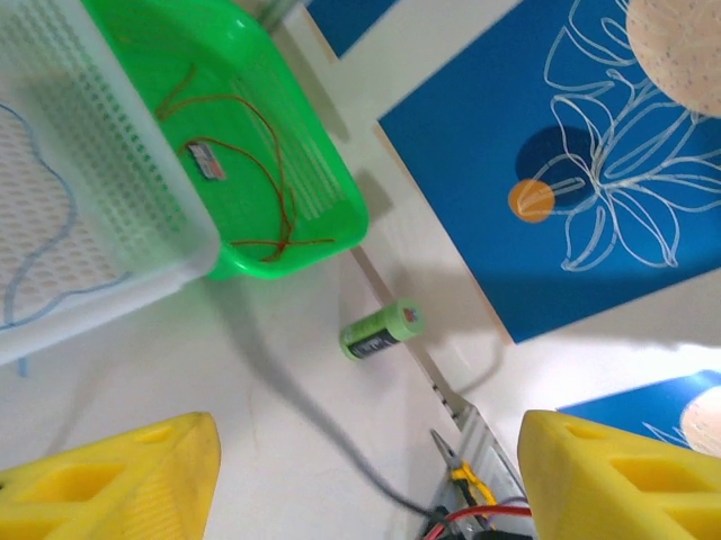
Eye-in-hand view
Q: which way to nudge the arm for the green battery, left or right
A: Right
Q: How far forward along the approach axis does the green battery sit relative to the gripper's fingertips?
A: Approximately 388 millimeters
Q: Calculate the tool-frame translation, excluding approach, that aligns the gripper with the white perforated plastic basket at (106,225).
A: Left by 243 millimeters; down by 70 millimeters
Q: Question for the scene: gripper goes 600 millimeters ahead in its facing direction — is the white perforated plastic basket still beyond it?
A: No
